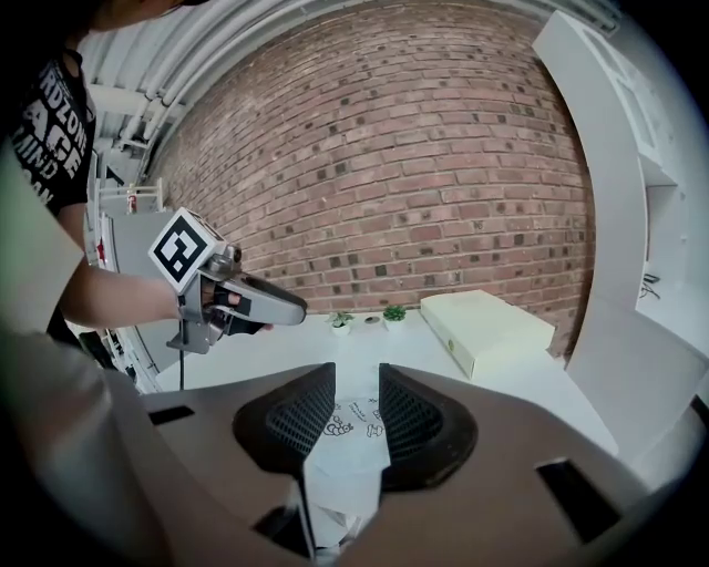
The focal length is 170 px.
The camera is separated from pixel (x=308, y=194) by 24.5 in.
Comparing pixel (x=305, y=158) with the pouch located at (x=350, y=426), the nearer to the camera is the pouch located at (x=350, y=426).
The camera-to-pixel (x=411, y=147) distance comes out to 18.8 in.
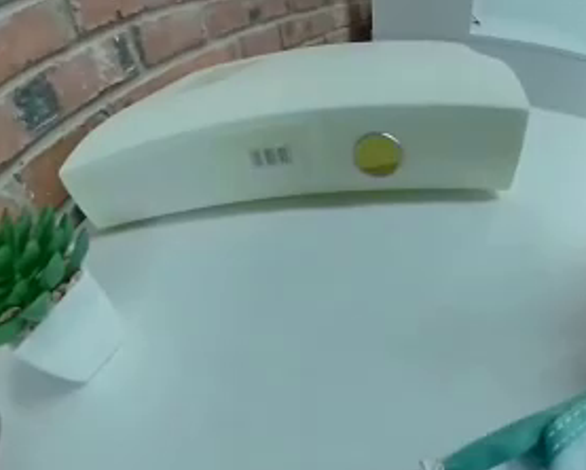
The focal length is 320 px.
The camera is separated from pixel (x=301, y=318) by 6.1 in.
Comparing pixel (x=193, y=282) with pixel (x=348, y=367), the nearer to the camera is pixel (x=348, y=367).
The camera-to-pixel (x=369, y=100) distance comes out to 7.1 in.
